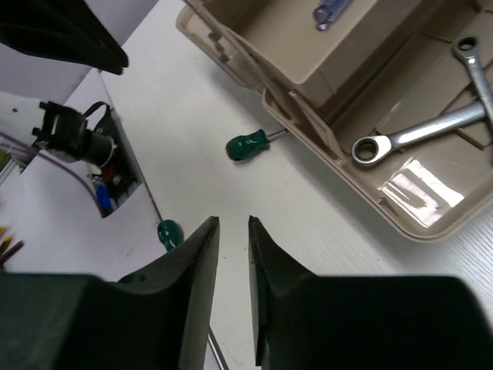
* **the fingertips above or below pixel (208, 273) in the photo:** above
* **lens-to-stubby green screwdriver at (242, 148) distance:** 416mm
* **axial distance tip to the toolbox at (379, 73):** 250mm
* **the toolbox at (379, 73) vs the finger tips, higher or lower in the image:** higher
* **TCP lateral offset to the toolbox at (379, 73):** right 162mm
